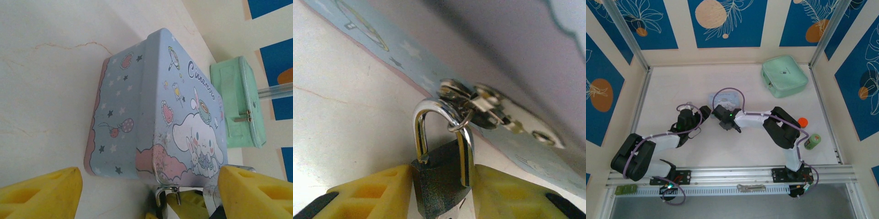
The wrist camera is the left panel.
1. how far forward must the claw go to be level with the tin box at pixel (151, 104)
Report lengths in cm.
4.6
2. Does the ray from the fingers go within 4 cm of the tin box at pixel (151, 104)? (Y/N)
Y
